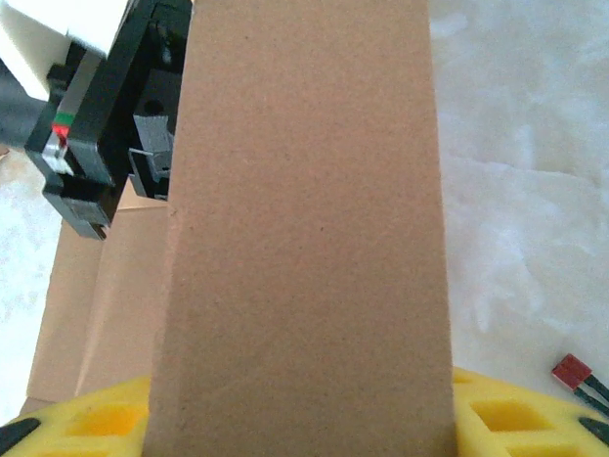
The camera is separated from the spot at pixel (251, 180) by 6 cm.
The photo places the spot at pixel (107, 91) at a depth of 12 cm.
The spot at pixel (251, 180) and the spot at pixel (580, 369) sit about 19 cm from each other.
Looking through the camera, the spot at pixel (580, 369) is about 18 cm away.
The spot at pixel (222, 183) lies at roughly 6 cm from the camera.
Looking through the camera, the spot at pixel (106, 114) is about 11 cm away.
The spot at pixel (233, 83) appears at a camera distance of 7 cm.
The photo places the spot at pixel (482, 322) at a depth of 20 cm.
